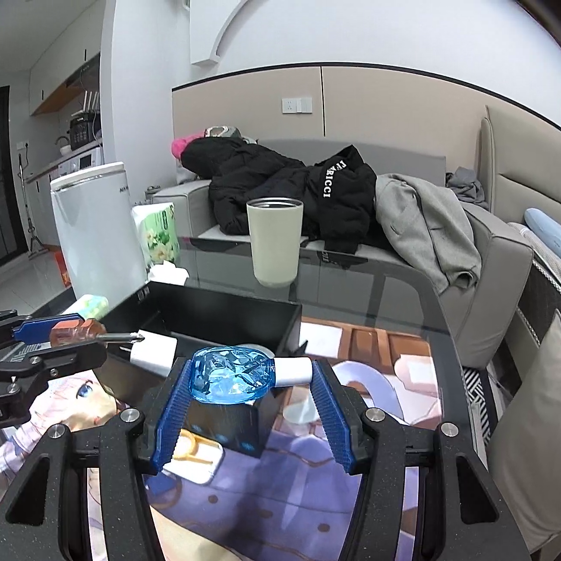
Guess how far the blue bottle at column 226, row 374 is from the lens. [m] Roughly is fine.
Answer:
0.11 meters
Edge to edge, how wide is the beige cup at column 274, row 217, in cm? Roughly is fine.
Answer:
7 centimeters
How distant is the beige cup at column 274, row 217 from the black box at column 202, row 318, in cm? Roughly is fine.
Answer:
17 centimeters
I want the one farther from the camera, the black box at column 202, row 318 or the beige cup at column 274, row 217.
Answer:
the beige cup
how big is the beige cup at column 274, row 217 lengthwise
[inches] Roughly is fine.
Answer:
6 inches
